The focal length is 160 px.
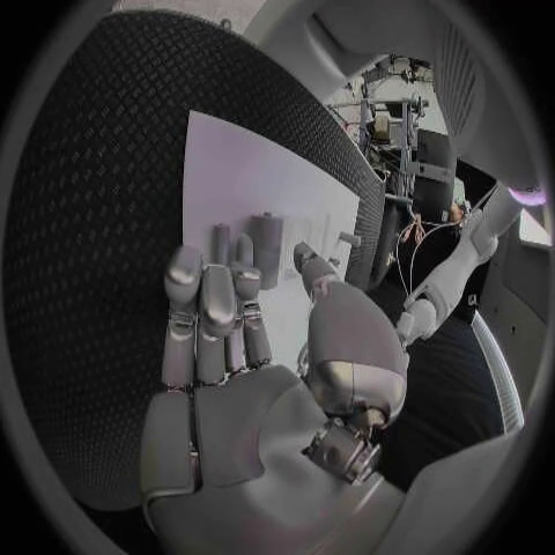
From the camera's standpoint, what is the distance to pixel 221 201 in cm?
13.1

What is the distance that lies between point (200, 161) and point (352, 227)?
13.76 inches

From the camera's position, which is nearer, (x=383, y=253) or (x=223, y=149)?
(x=223, y=149)

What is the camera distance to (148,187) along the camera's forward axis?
0.089m

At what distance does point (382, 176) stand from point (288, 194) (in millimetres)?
543

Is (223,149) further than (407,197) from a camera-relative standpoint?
No

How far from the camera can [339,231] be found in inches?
11.73

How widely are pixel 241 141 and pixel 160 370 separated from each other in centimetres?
20.7

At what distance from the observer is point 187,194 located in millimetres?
109

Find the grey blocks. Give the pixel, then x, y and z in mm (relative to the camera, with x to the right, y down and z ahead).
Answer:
[267,243], at (-6, -24, 140)

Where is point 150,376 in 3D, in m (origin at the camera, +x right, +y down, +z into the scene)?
(-0.132, 0.086, 0.121)

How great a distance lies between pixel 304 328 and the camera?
0.311 meters

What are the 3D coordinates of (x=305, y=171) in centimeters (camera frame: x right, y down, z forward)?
(4.4, -11.5, 19.2)

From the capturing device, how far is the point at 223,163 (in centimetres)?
12.1

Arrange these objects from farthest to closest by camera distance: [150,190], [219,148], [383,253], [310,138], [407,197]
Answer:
[383,253]
[407,197]
[310,138]
[219,148]
[150,190]

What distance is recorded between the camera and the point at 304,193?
200mm

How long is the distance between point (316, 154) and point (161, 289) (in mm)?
240

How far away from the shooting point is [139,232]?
93 millimetres

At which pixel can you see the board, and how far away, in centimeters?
[231,174], 12.9 centimeters
